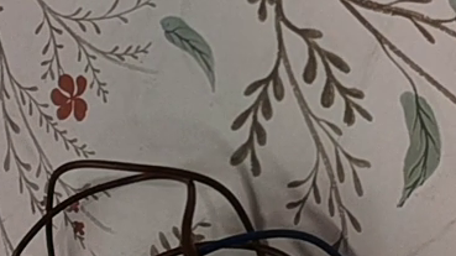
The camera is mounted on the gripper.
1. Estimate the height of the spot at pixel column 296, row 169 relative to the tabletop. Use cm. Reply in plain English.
The spot at pixel column 296, row 169 is 0.0 cm above the tabletop.
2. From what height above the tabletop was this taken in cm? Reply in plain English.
The lens's height over the tabletop is 10.4 cm.
